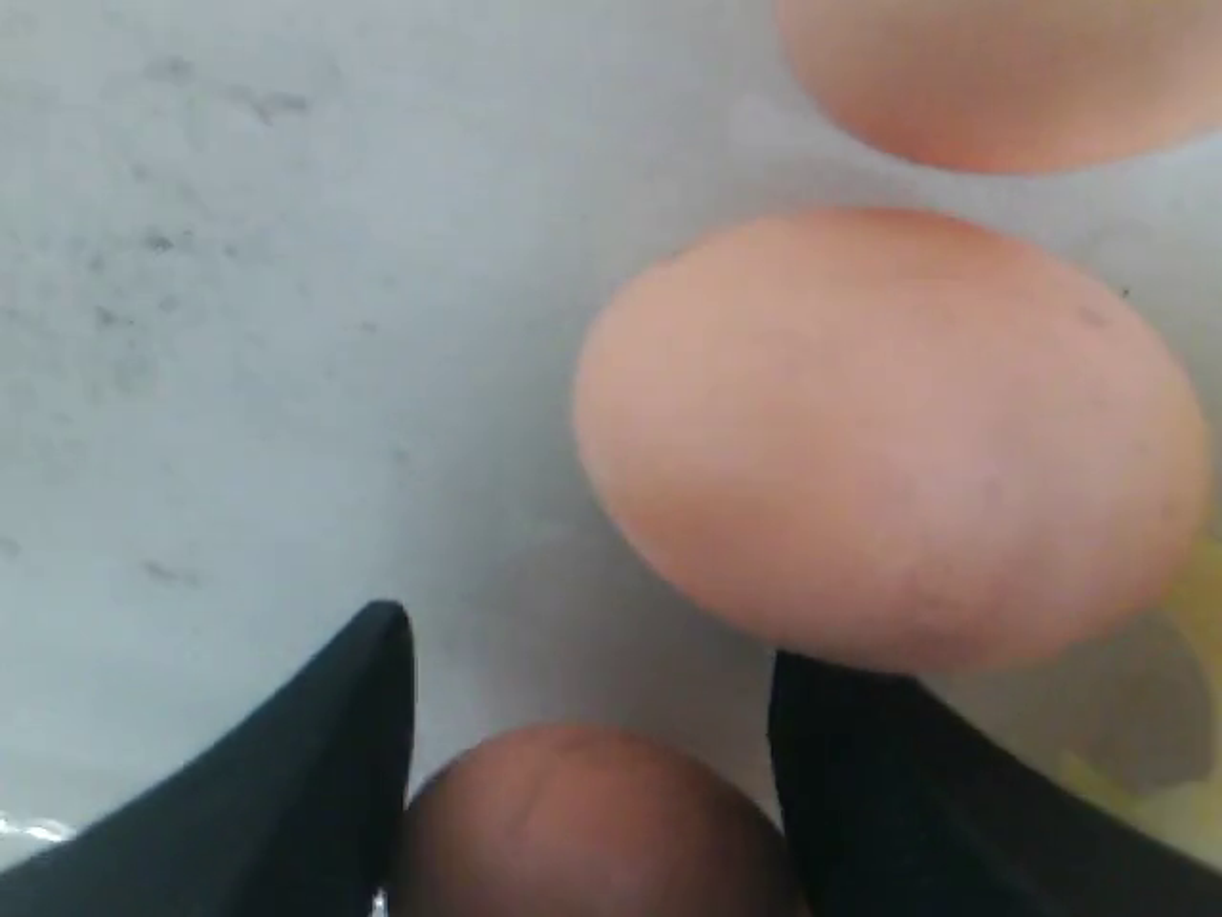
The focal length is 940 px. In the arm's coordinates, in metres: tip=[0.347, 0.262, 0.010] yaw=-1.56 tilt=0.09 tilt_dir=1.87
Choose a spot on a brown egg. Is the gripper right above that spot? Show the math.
Brown egg: pixel (581, 822)
Spot straight below the gripper: (604, 669)
Offset right in the picture: about 0.000 m
Offset up in the picture: about 0.003 m
Picture right, in the arm's axes = (cos(yaw), sin(yaw)) = (cos(-1.56), sin(-1.56)) = (0.011, -1.000)
Picture up, in the arm's axes = (-sin(yaw), cos(yaw)) = (1.000, 0.011)
Move = offset right * picture right + offset up * picture up = 0.000 * (0.011, -1.000) + 0.003 * (1.000, 0.011) = (0.003, 0.000) m
New position = tip + move = (0.347, 0.262) + (0.003, 0.000) = (0.350, 0.262) m
Distance to move = sqrt(0.003^2 + 0.000^2) = 0.003 m
Lined up (within 0.02 m)? 0.003 < 0.02, so yes
